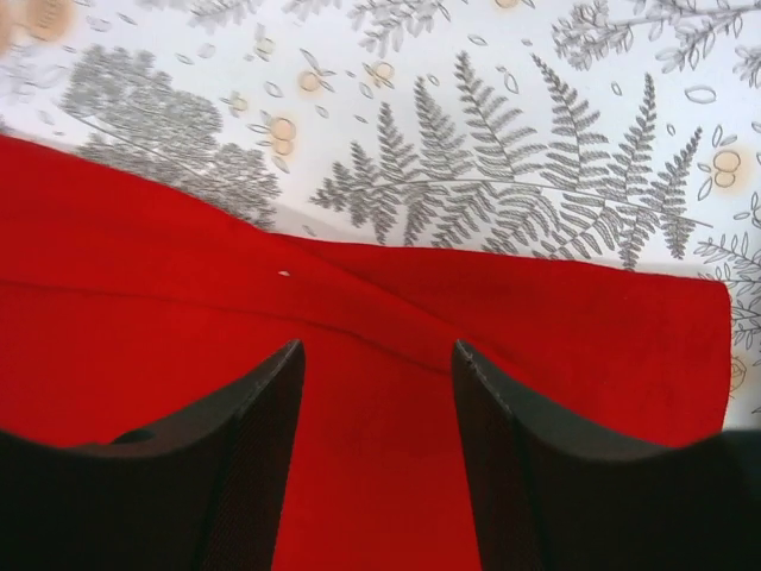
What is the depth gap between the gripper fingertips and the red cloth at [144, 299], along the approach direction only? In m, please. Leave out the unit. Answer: 0.066
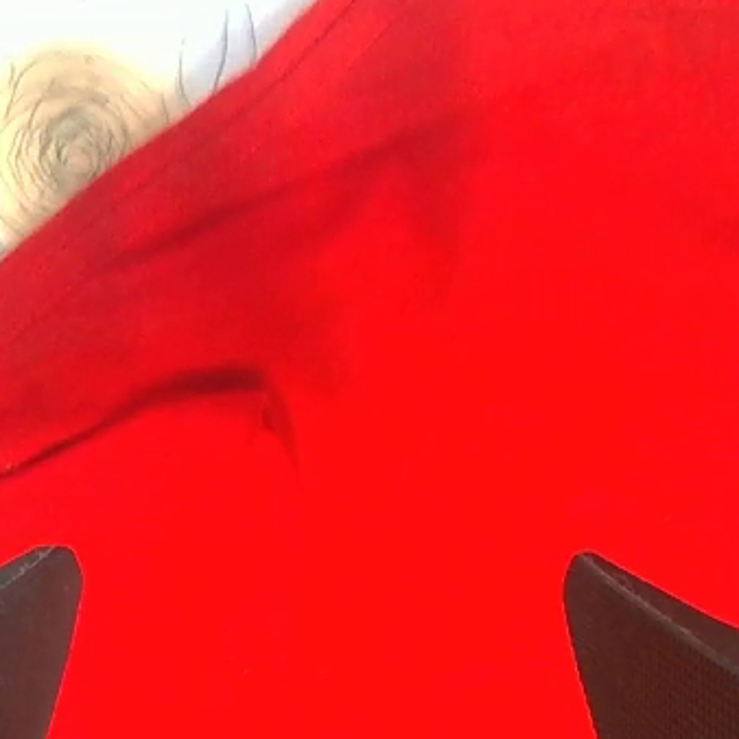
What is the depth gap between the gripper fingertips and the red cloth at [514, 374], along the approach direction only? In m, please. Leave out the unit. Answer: 0.058
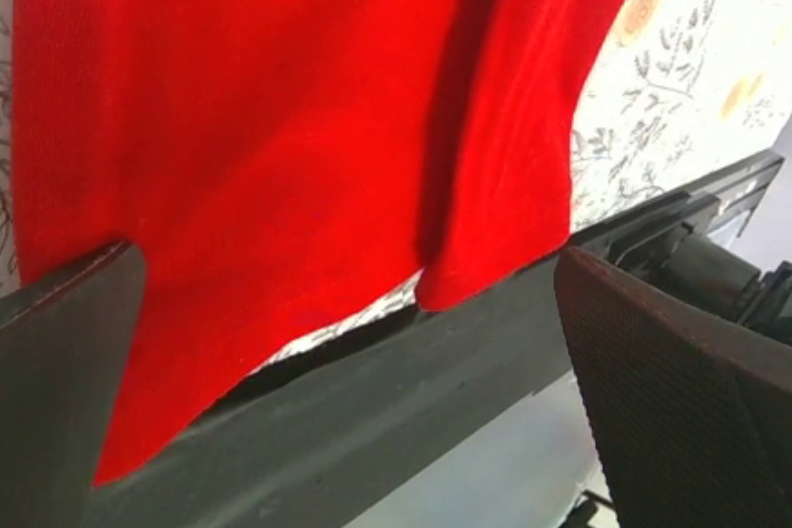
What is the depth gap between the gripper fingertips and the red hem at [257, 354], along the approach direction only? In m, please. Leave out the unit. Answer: 0.006
